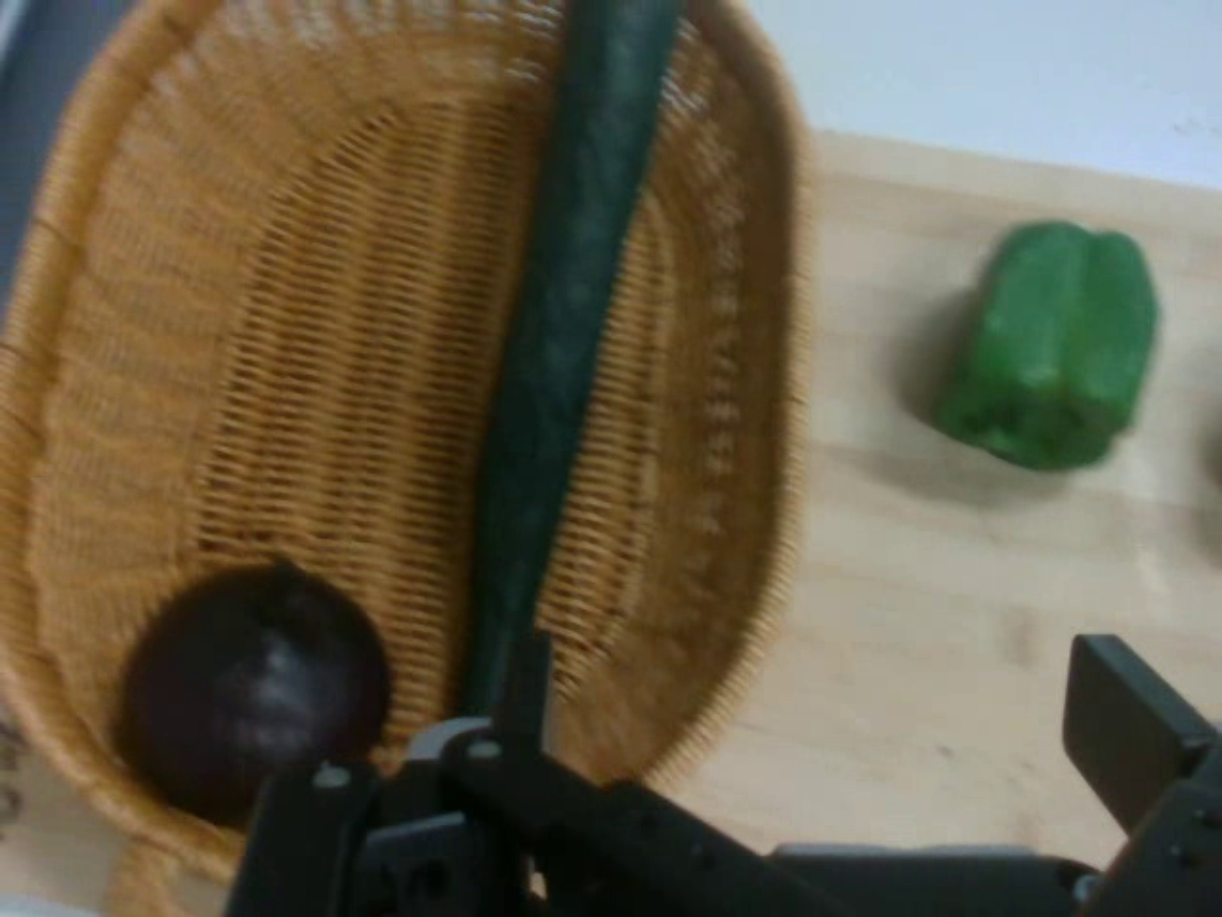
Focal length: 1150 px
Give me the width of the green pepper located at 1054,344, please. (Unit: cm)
6.2 centimeters
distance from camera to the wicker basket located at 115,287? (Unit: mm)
422 millimeters
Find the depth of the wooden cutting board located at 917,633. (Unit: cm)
42.0 centimeters
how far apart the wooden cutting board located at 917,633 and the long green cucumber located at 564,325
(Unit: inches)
6.7 inches
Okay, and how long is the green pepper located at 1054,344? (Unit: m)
0.088 meters
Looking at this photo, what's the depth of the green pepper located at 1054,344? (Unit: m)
0.394 meters
